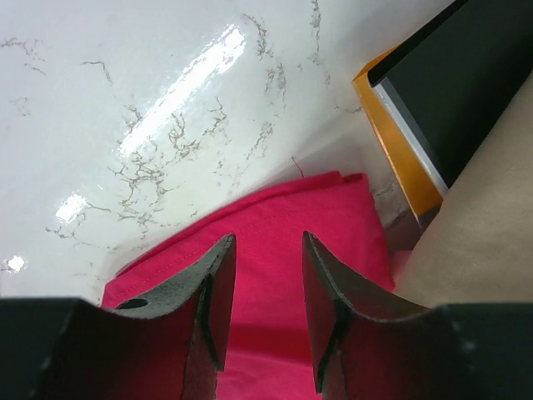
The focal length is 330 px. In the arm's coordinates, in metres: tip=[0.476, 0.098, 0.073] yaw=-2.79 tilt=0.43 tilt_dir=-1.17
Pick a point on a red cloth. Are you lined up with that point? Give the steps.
Red cloth: pixel (269, 367)
Going straight down, the gripper lands at: (270, 191)
Error right in the image ≈ -0.003 m
Error up in the image ≈ -0.169 m
Image right, in the arm's axes = (cos(yaw), sin(yaw)) = (cos(-2.79), sin(-2.79)) = (-0.939, -0.344)
Image up, in the arm's axes = (-sin(yaw), cos(yaw)) = (0.344, -0.939)
Move = error right × image right + error up × image up = -0.003 × (-0.939, -0.344) + (-0.169) × (0.344, -0.939) = (-0.055, 0.160) m
Target = tip + move = (0.476, 0.098) + (-0.055, 0.160) = (0.421, 0.258) m
Distance to move = √((-0.055)² + 0.160²) = 0.169 m
Lined up (within 0.02 m)? 0.169 ≥ 0.02, so no
